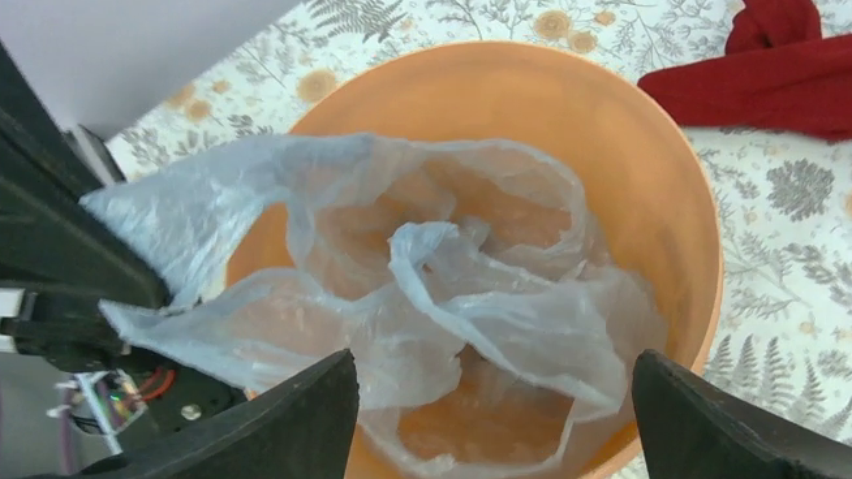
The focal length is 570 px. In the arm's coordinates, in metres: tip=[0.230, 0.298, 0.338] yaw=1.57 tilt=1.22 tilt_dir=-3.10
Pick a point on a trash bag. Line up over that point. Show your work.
Trash bag: at (455, 279)
Where the gripper would land: (554, 451)
Gap right in the picture: about -0.033 m
Gap up in the picture: about 0.062 m
Picture right, in the arm's axes = (cos(yaw), sin(yaw)) = (cos(1.57), sin(1.57)) = (0.001, 1.000)
Picture up, in the arm's axes = (-sin(yaw), cos(yaw)) = (-1.000, 0.001)
Move = gap right * picture right + gap up * picture up = -0.033 * (0.001, 1.000) + 0.062 * (-1.000, 0.001) = (-0.062, -0.033) m
New position = tip + move = (0.230, 0.298) + (-0.062, -0.033) = (0.168, 0.265) m
Distance to move = sqrt((-0.062)^2 + (-0.033)^2) = 0.070 m
Lined up before moving (within 0.02 m)? 0.070 >= 0.02, so no
